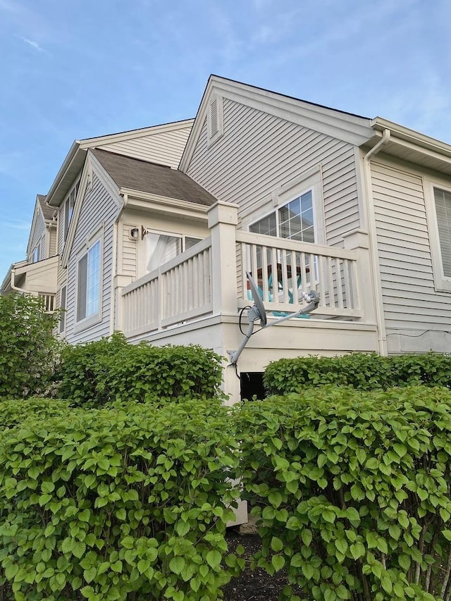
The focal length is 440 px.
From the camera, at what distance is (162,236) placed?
354 inches

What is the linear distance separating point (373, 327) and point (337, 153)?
2763 mm

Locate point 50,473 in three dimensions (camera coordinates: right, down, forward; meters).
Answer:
(-0.75, 0.74, 1.91)

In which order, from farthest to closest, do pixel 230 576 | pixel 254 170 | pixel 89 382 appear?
1. pixel 254 170
2. pixel 89 382
3. pixel 230 576

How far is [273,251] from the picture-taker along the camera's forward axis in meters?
5.15

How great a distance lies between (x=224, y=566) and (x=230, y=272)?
2.83 meters

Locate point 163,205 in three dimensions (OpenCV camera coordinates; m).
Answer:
(-1.21, -1.86, 8.67)

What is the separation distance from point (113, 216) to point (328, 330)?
5.48 meters

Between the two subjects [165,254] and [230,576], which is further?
[165,254]

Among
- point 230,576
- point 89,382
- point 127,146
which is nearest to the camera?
point 230,576

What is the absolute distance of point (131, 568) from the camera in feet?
5.99

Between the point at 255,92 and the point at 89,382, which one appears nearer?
the point at 89,382

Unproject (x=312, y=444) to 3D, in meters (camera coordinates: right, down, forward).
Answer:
(0.40, 0.65, 2.02)

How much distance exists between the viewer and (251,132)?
8.98 m

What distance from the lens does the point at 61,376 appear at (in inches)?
203

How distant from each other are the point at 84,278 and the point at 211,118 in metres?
4.95

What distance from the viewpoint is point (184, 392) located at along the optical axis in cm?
402

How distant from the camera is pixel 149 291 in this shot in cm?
663

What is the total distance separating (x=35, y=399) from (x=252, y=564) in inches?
90.3

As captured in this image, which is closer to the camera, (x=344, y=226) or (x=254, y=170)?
(x=344, y=226)

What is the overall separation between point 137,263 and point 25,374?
429 cm

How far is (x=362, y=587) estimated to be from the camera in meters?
1.98

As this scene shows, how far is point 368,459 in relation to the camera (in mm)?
1919
